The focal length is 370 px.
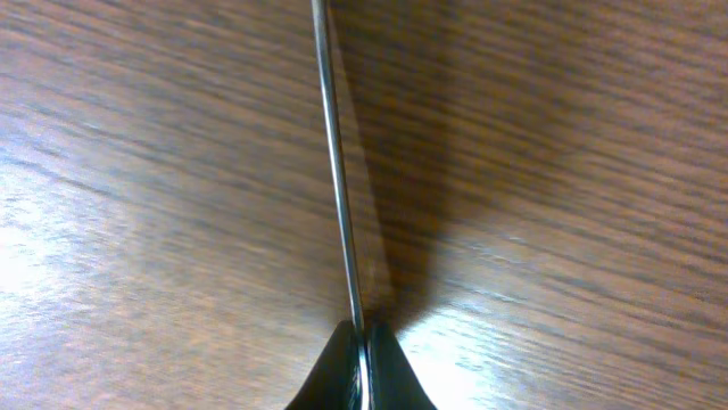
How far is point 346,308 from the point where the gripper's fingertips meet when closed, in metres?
0.009

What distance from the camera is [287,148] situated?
8.5 cm

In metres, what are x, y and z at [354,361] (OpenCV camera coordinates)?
(-0.001, 0.034, 0.079)

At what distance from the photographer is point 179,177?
0.294ft

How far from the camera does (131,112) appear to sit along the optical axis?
0.283ft

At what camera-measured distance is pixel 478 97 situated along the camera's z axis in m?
0.078

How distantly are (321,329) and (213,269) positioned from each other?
0.032m

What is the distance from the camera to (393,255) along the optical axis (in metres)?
0.090

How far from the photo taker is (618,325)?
0.090 m

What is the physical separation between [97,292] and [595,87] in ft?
0.436

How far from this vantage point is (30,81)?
87mm

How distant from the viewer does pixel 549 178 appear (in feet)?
0.268

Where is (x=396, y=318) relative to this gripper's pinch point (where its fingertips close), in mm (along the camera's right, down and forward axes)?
(9, -6, 0)

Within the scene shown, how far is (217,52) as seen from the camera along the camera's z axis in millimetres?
81

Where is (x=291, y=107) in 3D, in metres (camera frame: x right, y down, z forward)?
(-0.015, -0.021, 0.083)

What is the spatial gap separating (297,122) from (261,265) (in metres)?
0.037

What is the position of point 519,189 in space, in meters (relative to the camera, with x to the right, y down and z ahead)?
(0.036, -0.003, 0.083)

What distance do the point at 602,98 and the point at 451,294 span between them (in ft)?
0.179

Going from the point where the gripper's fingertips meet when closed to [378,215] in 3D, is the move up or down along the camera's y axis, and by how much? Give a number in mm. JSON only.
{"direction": "up", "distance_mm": 32}

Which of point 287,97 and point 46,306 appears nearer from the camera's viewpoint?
point 287,97

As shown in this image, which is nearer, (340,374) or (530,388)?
(340,374)

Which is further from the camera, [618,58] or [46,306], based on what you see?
[46,306]

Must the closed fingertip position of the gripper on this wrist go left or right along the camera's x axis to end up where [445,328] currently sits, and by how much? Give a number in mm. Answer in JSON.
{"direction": "right", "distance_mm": 22}

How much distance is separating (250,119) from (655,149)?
89 mm

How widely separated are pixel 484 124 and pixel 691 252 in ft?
0.185
